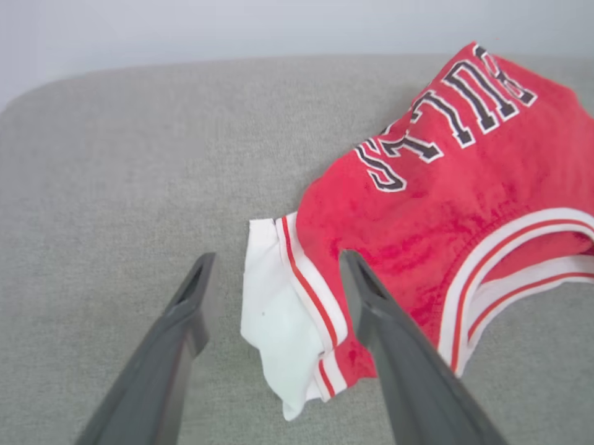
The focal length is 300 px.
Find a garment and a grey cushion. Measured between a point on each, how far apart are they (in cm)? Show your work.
Garment: at (485, 203), depth ≈ 20.4 cm
Grey cushion: at (133, 161), depth ≈ 26.8 cm
Difference across the image ≈ 27.4 cm
Depth difference = 26.8 - 20.4 = 6.4 cm
Straight-line distance = √(difference across the image² + depth difference²) = √(27.4² + 6.4²) = 28.1 cm
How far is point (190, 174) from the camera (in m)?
0.262
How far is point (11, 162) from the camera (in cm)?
27.6
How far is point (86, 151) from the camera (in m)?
0.275
